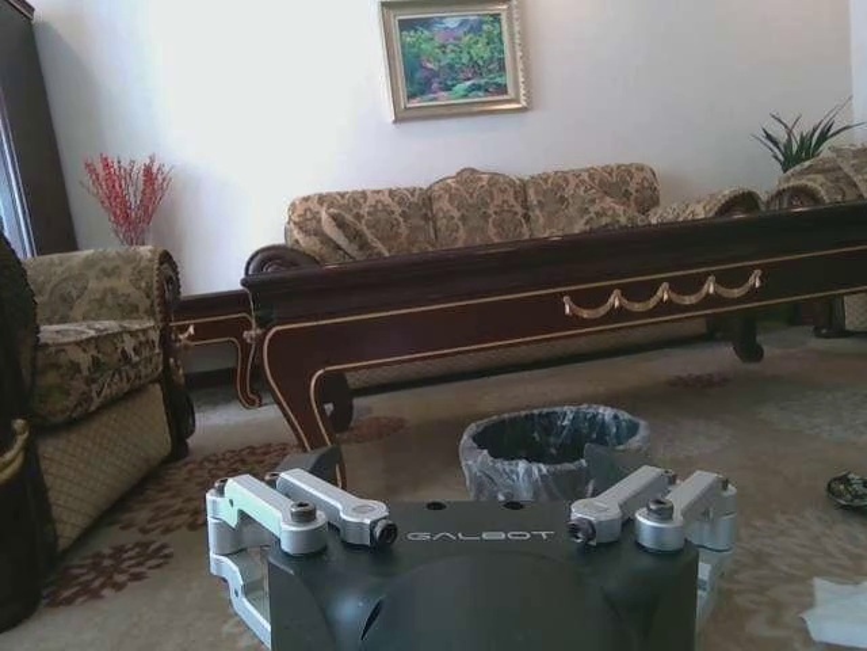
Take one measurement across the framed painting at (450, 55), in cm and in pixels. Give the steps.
Real span: about 77.7 cm
Opposite edges: (386, 61), (521, 49)
Apparent span = sqrt((521 - 386)^2 + (61 - 49)^2) = 136 px
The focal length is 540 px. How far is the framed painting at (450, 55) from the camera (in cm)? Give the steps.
Distance = focal length * real span / apparent span = 540 * 77.7 / 136 = 308.5 cm
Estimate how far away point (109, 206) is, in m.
2.631
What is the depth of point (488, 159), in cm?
309.0
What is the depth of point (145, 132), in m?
2.816
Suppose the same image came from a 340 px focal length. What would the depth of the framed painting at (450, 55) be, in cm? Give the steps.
Distance = focal length * real span / apparent span = 340 * 77.7 / 136 = 194.2 cm
